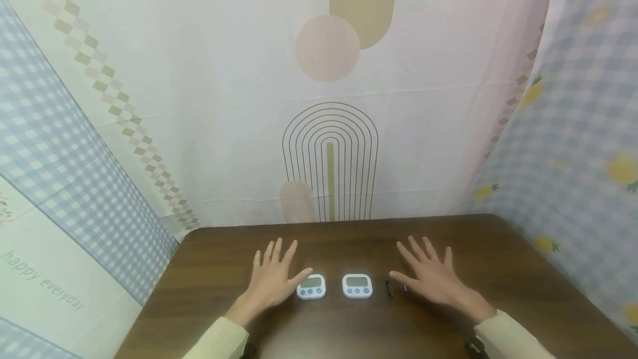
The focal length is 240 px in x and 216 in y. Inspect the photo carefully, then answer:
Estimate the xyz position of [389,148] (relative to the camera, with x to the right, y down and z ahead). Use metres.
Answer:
(0.186, -0.089, 0.612)

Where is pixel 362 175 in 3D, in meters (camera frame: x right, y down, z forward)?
(0.127, -0.015, 0.666)

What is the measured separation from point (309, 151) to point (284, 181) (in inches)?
4.67

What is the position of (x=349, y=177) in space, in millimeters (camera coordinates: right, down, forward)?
(91, -7, 674)

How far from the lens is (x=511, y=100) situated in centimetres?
54.9

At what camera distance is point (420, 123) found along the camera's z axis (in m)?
0.574

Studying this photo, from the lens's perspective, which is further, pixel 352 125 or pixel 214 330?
pixel 352 125

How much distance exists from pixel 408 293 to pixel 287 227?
15.30 inches

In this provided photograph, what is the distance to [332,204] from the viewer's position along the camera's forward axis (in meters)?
0.727

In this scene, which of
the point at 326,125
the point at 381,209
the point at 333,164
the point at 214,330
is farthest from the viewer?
the point at 381,209

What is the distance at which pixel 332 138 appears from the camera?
598 mm

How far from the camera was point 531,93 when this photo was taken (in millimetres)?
543

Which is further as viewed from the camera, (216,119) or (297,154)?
(297,154)

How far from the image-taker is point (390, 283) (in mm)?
569

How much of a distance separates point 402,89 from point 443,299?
473 millimetres

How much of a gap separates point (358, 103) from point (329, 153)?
0.514ft

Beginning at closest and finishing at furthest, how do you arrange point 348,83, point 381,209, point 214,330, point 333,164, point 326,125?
point 214,330
point 348,83
point 326,125
point 333,164
point 381,209

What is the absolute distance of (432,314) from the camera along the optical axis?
498 millimetres

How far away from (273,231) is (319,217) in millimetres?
152

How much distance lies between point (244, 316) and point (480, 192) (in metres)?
0.724

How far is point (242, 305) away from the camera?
44.1cm

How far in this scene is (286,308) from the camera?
0.536 metres

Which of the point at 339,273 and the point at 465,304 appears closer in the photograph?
the point at 465,304
